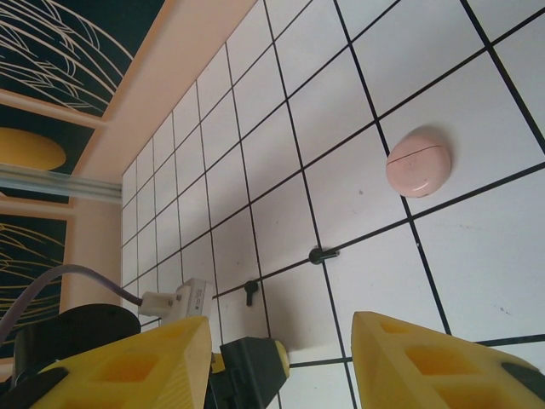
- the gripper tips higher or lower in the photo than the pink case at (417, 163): lower
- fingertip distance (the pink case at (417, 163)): 21 centimetres
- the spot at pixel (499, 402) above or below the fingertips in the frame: below
